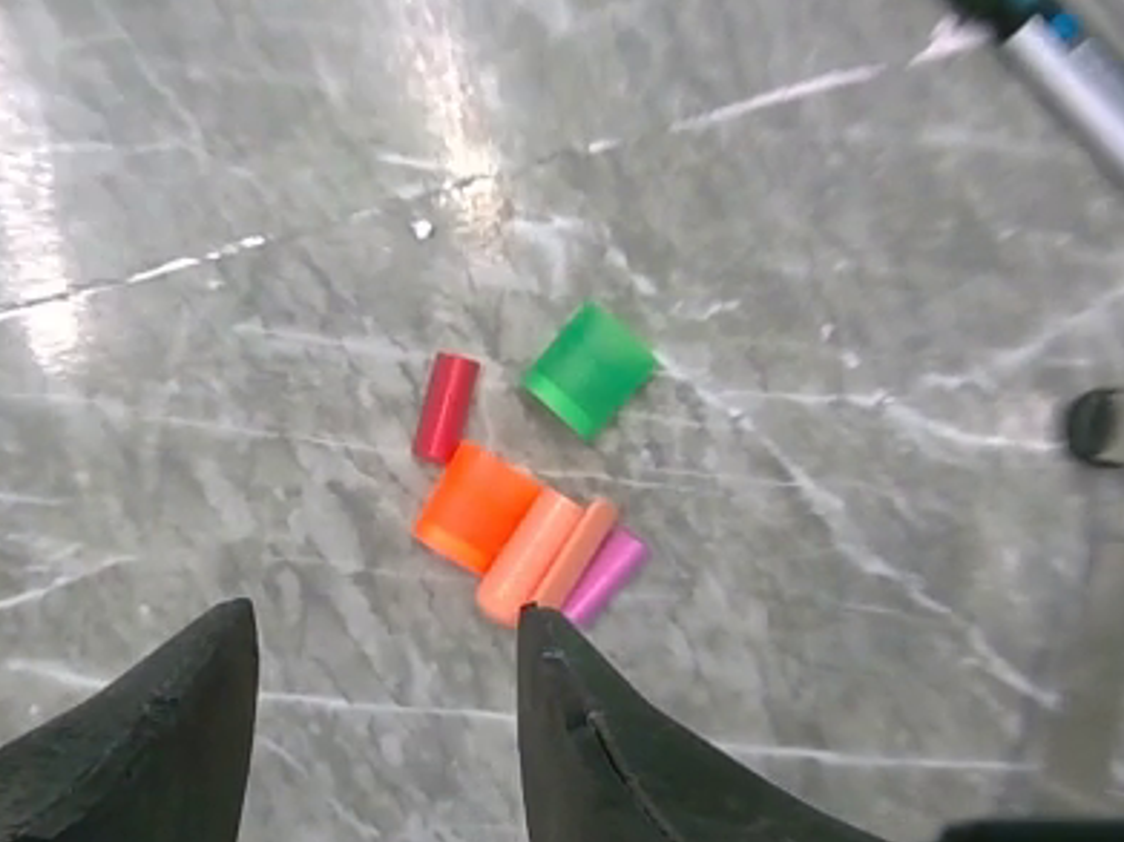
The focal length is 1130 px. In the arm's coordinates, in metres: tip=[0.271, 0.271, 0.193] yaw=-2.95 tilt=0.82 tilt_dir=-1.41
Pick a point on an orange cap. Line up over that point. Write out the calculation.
Orange cap: at (487, 495)
Where the gripper would land: (391, 521)
Offset right in the image: about 0.026 m
Offset up in the image: about 0.008 m
Image right, in the arm's axes = (cos(yaw), sin(yaw)) = (cos(-2.95), sin(-2.95)) = (-0.982, -0.190)
Image up, in the arm's axes = (-sin(yaw), cos(yaw)) = (0.190, -0.982)
Move = offset right * image right + offset up * image up = 0.026 * (-0.982, -0.190) + 0.008 * (0.190, -0.982) = (-0.024, -0.013) m
Goal = tip + move = (0.271, 0.271) + (-0.024, -0.013) = (0.247, 0.258) m
Length of the move = sqrt((-0.024)^2 + (-0.013)^2) = 0.027 m
Lined up already (within 0.02 m)? 0.027 >= 0.02, so no
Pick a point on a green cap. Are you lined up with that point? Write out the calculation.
Green cap: at (593, 366)
Where the gripper would land: (391, 521)
Offset right in the image: about 0.055 m
Offset up in the image: about 0.044 m
Image right, in the arm's axes = (cos(yaw), sin(yaw)) = (cos(-2.95), sin(-2.95)) = (-0.982, -0.190)
Image up, in the arm's axes = (-sin(yaw), cos(yaw)) = (0.190, -0.982)
Move = offset right * image right + offset up * image up = 0.055 * (-0.982, -0.190) + 0.044 * (0.190, -0.982) = (-0.046, -0.054) m
Goal = tip + move = (0.271, 0.271) + (-0.046, -0.054) = (0.225, 0.217) m
Length of the move = sqrt((-0.046)^2 + (-0.054)^2) = 0.071 m
Lined up (within 0.02 m)? 0.071 >= 0.02, so no
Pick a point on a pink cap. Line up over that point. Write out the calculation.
Pink cap: at (613, 567)
Where the gripper would land: (391, 521)
Offset right in the image: about 0.062 m
Offset up in the image: about -0.012 m
Image right, in the arm's axes = (cos(yaw), sin(yaw)) = (cos(-2.95), sin(-2.95)) = (-0.982, -0.190)
Image up, in the arm's axes = (-sin(yaw), cos(yaw)) = (0.190, -0.982)
Move = offset right * image right + offset up * image up = 0.062 * (-0.982, -0.190) + (-0.012) * (0.190, -0.982) = (-0.063, 0.000) m
Goal = tip + move = (0.271, 0.271) + (-0.063, 0.000) = (0.208, 0.271) m
Length of the move = sqrt((-0.063)^2 + 0.000^2) = 0.063 m
Lined up already (within 0.02 m)? 0.063 >= 0.02, so no
